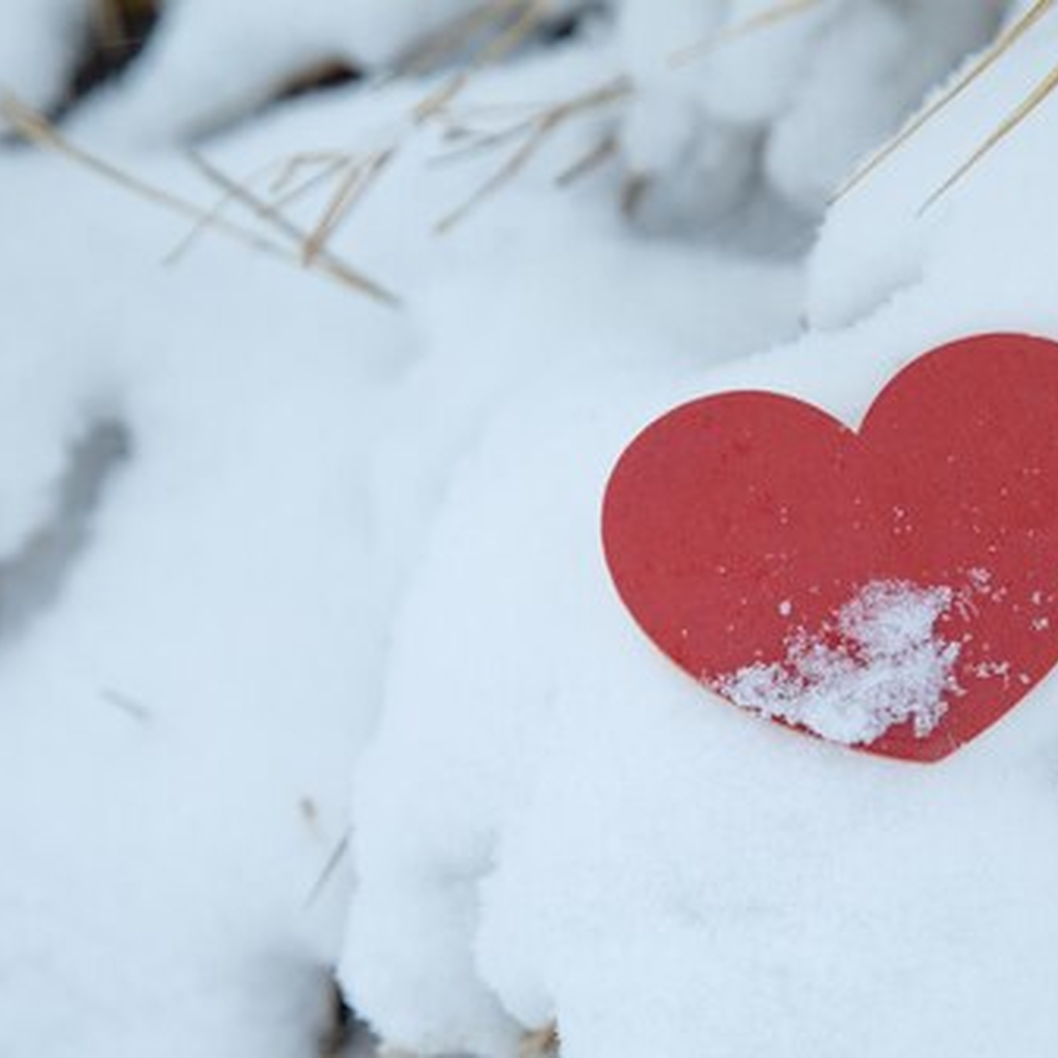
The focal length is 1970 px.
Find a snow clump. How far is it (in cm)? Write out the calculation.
Position in the image: (858, 669)
Edges: (744, 706), (955, 643)
Size in the image = √((955 − 744)² + (706 − 643)²) = 220 px
Physical size ≈ 3.7 cm
Depth = focal length × physical size / size in the image = 1970 × 3.7 / 220 = 33.1 cm
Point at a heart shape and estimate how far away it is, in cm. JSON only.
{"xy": [880, 543], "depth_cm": 33.5}
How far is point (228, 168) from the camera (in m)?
0.470
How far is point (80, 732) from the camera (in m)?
0.436
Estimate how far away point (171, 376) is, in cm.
46.0
